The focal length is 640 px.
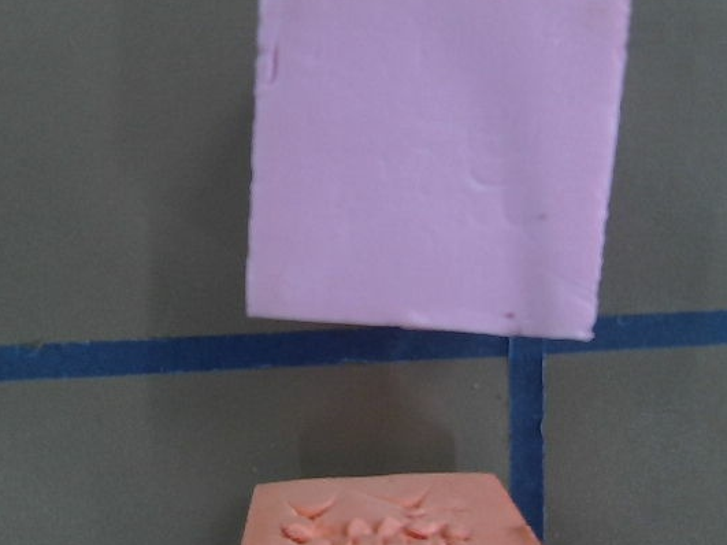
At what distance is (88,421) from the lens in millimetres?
168

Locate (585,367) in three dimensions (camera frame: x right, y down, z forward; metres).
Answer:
(0.061, 0.026, 0.176)

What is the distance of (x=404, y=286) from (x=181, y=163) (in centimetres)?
8.1

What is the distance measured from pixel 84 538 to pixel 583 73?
16.8 cm

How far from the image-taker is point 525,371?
0.574ft

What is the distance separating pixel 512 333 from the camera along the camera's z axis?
113mm

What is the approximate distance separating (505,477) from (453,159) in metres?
0.105

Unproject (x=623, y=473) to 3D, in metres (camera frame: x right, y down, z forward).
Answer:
(0.073, 0.057, 0.180)

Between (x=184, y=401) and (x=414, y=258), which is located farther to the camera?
(x=184, y=401)

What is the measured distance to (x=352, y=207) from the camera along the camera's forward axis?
0.357ft

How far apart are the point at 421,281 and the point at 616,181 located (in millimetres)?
87

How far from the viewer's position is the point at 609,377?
0.177 meters

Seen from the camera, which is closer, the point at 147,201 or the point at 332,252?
the point at 332,252

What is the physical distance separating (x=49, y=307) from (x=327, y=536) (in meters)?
0.096

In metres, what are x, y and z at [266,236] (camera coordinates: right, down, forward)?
(-0.017, -0.006, 0.108)

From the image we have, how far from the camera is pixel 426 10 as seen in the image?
0.107 m

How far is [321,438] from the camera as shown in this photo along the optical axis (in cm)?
17.3

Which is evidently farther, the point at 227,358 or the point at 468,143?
the point at 227,358

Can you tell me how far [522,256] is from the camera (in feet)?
0.366

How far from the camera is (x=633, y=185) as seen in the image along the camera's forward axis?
172mm

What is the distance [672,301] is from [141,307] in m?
0.143
